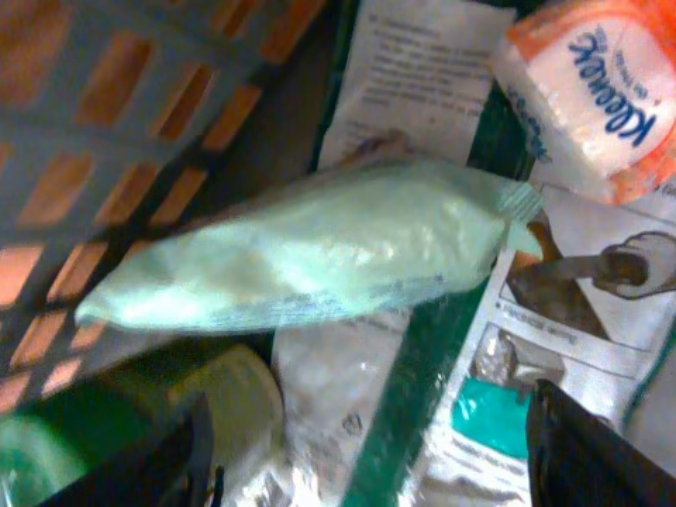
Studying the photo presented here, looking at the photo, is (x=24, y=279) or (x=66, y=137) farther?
(x=24, y=279)

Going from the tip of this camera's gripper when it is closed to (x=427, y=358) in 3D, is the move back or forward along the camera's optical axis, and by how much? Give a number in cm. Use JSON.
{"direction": "forward", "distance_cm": 6.1}

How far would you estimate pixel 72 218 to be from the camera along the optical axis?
131 mm

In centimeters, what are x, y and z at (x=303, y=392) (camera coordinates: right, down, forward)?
(-1.3, 5.3, 17.4)

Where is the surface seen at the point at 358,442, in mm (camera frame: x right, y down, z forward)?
(8, 70, 167)

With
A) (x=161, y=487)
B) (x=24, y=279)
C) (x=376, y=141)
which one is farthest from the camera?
(x=376, y=141)

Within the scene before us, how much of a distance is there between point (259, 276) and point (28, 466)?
7.7 cm

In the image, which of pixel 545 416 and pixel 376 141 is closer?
pixel 545 416

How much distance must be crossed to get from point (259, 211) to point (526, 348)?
94mm

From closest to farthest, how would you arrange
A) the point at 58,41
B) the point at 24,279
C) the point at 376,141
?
the point at 58,41 → the point at 24,279 → the point at 376,141

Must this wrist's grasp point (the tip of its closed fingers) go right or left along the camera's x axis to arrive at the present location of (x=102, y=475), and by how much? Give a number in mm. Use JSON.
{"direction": "left", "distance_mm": 36}

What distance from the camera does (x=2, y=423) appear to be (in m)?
0.121

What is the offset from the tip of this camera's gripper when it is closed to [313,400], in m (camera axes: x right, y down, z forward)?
(-0.013, 0.022, 0.078)

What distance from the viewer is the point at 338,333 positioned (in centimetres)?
17.0

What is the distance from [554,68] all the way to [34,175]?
128 mm

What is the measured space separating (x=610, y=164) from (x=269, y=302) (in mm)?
91

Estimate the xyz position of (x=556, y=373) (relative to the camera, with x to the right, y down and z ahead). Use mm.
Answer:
(69, 38, 141)

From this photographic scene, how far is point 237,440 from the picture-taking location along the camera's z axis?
0.147 m

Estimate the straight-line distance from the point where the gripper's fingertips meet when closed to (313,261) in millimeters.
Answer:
35

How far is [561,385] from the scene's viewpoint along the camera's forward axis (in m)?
0.141

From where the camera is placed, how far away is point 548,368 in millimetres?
141

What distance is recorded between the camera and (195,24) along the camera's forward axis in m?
0.118

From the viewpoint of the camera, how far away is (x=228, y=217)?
0.384 ft

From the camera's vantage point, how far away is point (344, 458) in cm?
17.0

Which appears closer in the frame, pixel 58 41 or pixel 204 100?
pixel 58 41

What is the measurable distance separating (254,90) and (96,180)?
0.188ft
